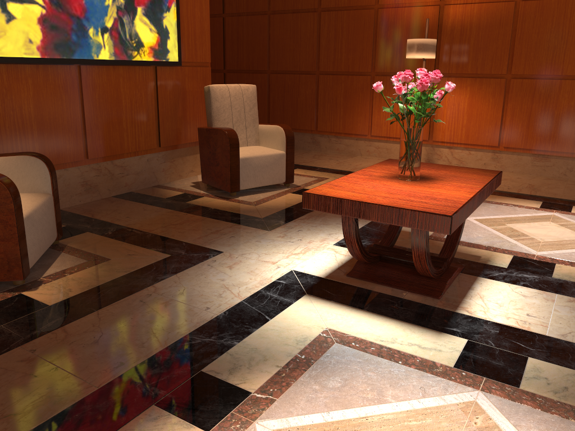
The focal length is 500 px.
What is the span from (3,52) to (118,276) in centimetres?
183

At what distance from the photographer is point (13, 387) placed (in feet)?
5.83

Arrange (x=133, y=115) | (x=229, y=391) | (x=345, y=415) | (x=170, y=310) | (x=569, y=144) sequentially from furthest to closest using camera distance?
1. (x=569, y=144)
2. (x=133, y=115)
3. (x=170, y=310)
4. (x=229, y=391)
5. (x=345, y=415)

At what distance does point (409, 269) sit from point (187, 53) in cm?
324

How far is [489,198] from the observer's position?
178 inches

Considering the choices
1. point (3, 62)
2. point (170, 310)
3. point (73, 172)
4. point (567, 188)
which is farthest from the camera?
point (567, 188)

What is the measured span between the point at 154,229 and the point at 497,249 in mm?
2329

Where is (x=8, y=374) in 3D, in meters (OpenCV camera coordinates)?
(-1.04, 0.67, 1.85)

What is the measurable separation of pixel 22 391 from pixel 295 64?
5788 mm

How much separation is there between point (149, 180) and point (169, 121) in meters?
0.61

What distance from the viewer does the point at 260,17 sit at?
23.0 feet

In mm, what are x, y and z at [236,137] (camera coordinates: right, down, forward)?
(-449, -505, 4346)

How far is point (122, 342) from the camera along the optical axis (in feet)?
6.81

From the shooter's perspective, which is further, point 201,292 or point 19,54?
point 19,54

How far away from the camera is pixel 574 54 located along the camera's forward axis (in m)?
5.11

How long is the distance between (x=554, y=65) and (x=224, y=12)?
14.7 ft

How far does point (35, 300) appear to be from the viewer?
244 centimetres

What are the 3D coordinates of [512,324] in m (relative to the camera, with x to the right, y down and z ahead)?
(1.03, 0.59, 2.27)

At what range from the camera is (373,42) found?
6230 mm

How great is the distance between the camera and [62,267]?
2834 millimetres

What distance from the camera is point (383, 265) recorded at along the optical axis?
2.81 metres

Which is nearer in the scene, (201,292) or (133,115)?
(201,292)

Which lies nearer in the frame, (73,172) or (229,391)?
(229,391)
